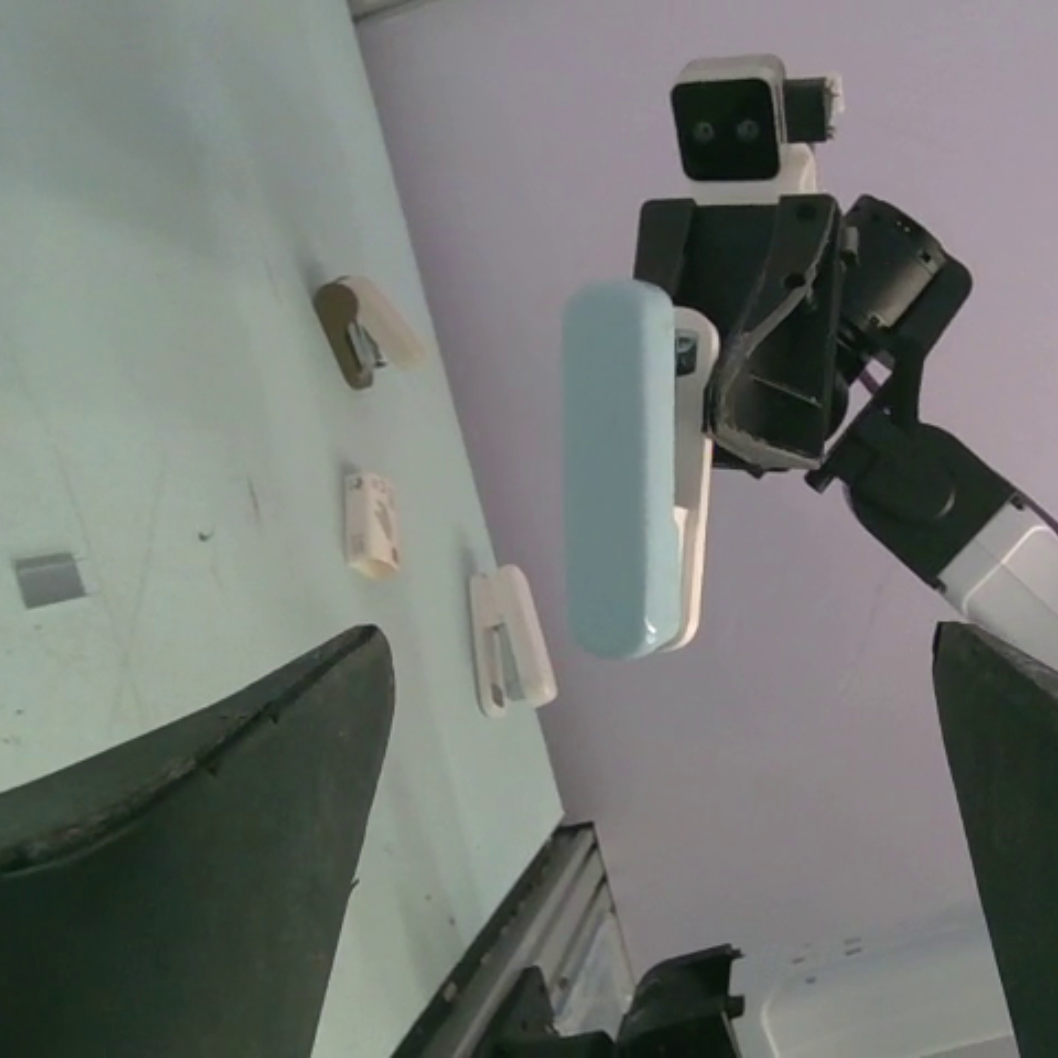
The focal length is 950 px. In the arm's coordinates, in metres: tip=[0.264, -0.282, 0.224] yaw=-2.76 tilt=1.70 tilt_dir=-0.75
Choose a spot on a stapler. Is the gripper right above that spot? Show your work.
Stapler: pixel (624, 497)
Going straight down, the gripper lands: left of the picture
Error right in the picture ~ 0.014 m
Error up in the picture ~ 0.108 m
Picture right, in the arm's axes = (cos(yaw), sin(yaw)) = (cos(-2.76), sin(-2.76)) = (-0.928, -0.372)
Picture up, in the arm's axes = (-sin(yaw), cos(yaw)) = (0.372, -0.928)
Move = error right * picture right + error up * picture up = 0.014 * (-0.928, -0.372) + 0.108 * (0.372, -0.928) = (0.027, -0.105) m
Target = tip + move = (0.264, -0.282) + (0.027, -0.105) = (0.291, -0.387) m
Length of the move = sqrt(0.027**2 + (-0.105)**2) = 0.108 m
Lined up (within 0.02 m)? 0.108 >= 0.02, so no
